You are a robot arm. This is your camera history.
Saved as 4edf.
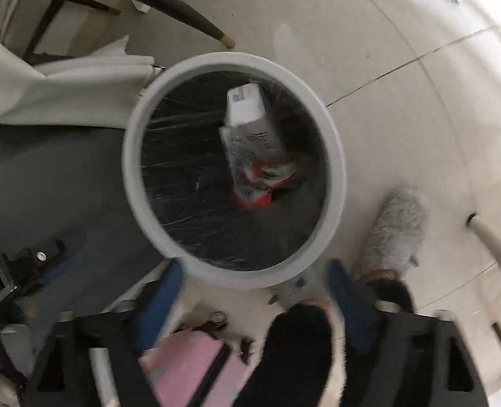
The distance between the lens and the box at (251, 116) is 19.8 cm.
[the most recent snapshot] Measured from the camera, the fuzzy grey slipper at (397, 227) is 35.9 cm away.
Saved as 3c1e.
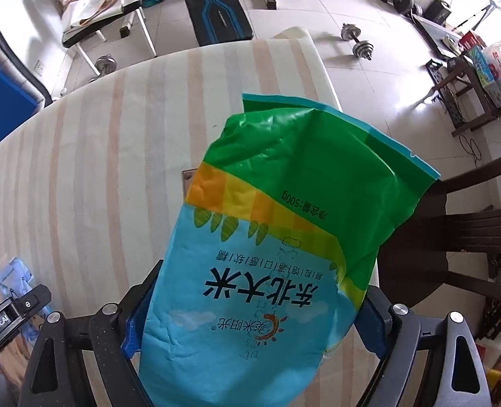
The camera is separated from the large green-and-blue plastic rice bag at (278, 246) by 7.4 cm.
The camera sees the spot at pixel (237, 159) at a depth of 7.2 cm.
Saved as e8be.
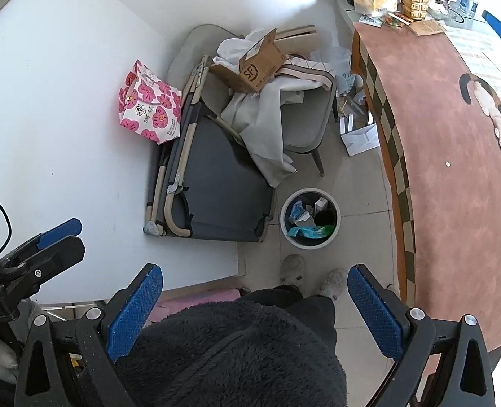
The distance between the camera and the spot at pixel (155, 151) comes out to 69.6 cm.
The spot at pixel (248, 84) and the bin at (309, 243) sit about 64.5 cm from each other.
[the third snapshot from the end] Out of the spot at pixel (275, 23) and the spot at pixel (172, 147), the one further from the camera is the spot at pixel (275, 23).
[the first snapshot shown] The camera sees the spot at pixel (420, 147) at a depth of 33.6 cm.
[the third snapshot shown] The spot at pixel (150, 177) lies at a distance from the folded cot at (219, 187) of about 25.3 cm.
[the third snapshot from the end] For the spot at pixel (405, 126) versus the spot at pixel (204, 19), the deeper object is the spot at pixel (405, 126).
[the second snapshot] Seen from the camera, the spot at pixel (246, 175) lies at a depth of 7.3 cm.
